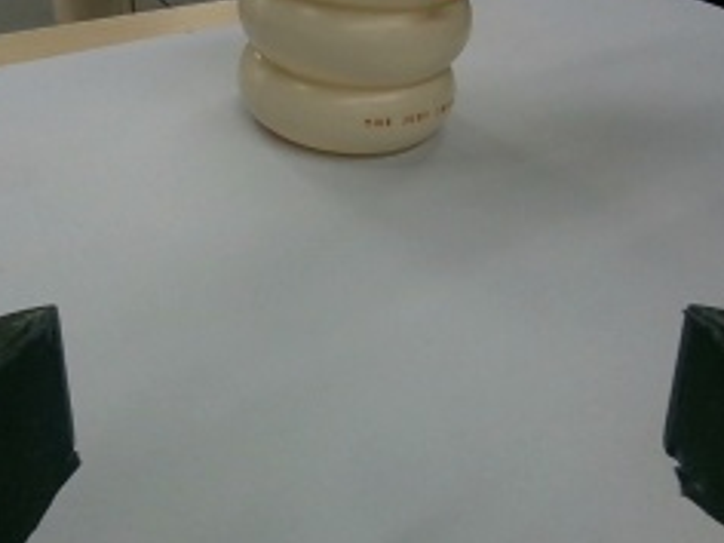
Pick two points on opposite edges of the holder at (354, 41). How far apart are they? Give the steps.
Physical span ≈ 9.3 cm
Edge pixels: (246, 36), (467, 36)
Span in the image = 467 − 246 = 221 px
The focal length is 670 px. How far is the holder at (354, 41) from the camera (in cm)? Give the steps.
Distance = focal length × physical span ÷ span in the image = 670 × 9.3 ÷ 221 = 28.2 cm
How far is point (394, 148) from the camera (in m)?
0.30
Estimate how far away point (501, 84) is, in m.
0.38
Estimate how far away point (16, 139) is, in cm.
29.2
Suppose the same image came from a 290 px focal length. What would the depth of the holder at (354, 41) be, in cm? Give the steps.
Distance = focal length × physical span ÷ span in the image = 290 × 9.3 ÷ 221 = 12.2 cm
